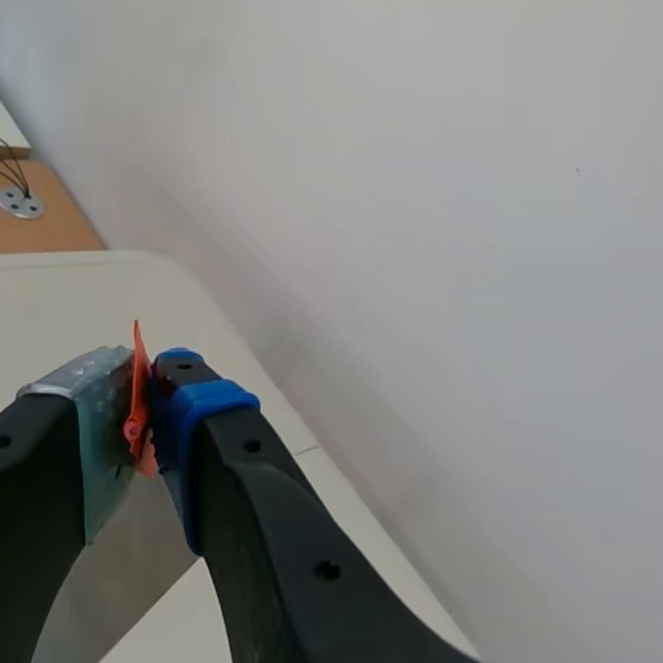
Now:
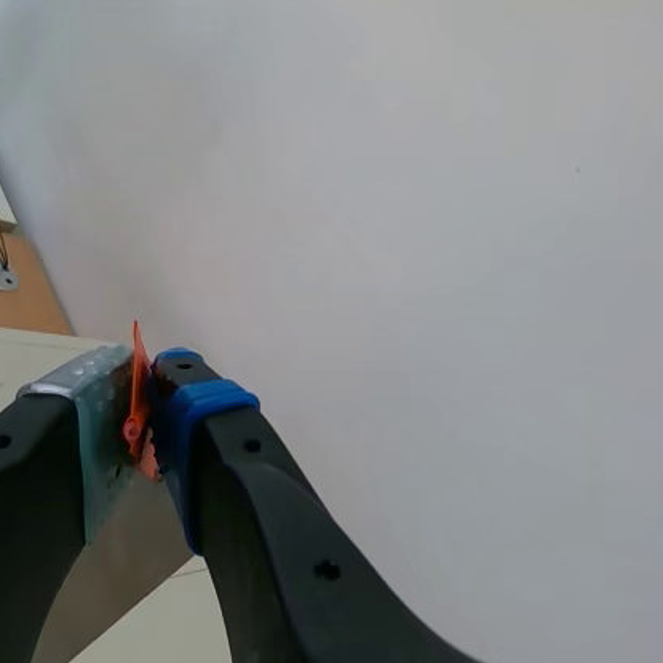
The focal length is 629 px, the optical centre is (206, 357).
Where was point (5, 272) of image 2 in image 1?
[28, 200]
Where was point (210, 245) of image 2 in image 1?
[228, 129]
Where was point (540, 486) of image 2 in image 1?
[622, 329]
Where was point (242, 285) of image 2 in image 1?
[268, 166]
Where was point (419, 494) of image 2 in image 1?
[487, 357]
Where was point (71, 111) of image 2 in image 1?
[60, 13]
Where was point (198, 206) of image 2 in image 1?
[210, 89]
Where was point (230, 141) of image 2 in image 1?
[232, 7]
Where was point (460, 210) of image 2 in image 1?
[501, 30]
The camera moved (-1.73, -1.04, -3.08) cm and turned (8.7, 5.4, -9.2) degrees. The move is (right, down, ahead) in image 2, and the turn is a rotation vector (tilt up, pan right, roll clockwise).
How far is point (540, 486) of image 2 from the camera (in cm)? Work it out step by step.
Match in image 1: (622, 329)
Lens distortion: too large to triangulate
Estimated depth ~ 55.6 cm
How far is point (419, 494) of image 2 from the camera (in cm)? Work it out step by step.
Match in image 1: (487, 357)
Lens distortion: small
Without the rotation = (487, 357) rotated by (-8.7, -5.4, 9.2) degrees = (412, 491)
Parallax in x = 412 - 419 = -7 px, too small to triangulate
Estimated depth ~ 62.9 cm
